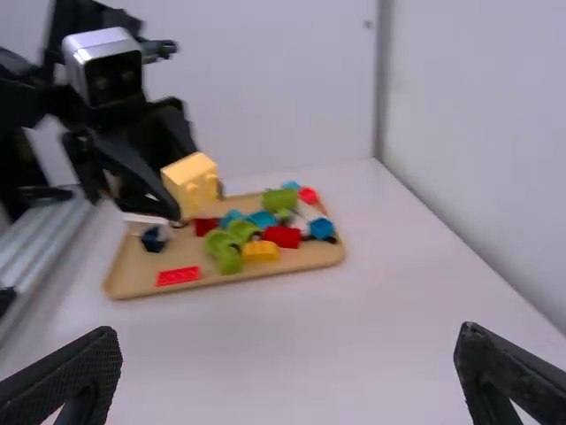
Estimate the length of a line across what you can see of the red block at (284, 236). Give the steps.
Actual size: about 6.5 cm
Edge pixels: (262, 235), (300, 238)
Apparent size = sqrt((300 - 262)^2 + (238 - 235)^2) = 38 px
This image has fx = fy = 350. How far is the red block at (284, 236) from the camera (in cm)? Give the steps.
Distance = focal length * actual size / apparent size = 350 * 6.5 / 38 = 59.9 cm
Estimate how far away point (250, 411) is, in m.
0.351
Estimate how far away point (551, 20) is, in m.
0.399
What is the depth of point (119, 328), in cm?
46.1
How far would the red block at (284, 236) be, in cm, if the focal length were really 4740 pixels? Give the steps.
Distance = focal length * actual size / apparent size = 4740 * 6.5 / 38 = 810.8 cm
